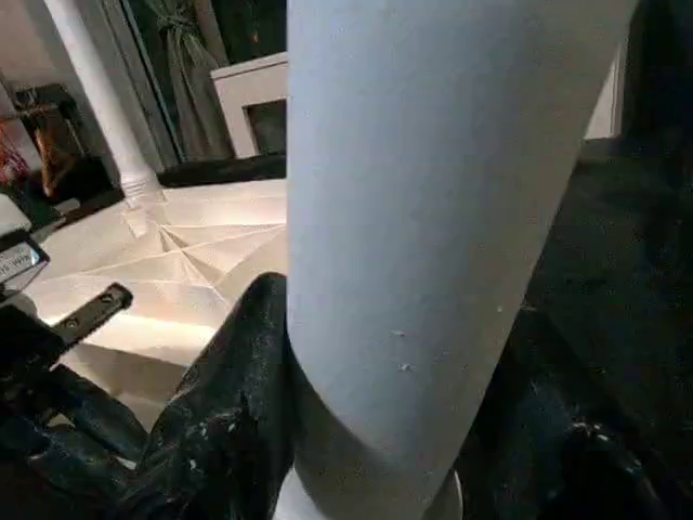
The surface at (456,164) sits 4.5 centimeters from the camera.
Measured point to point, the surface at (407,456) and the tilted leg located at (422,216) are 4.4 centimeters apart.
Of the surface at (407,456) and the tilted leg located at (422,216), the camera is closer to the tilted leg located at (422,216).
Relative to the camera, the surface at (448,182) sits at a depth of 4.7 centimeters.
The distance between the camera and the surface at (440,153) comes out to 4.5 centimeters.
The surface at (413,310) has a depth from the camera of 5.6 centimeters.
The surface at (437,249) lies at a distance from the surface at (413,310) of about 0.9 centimeters.
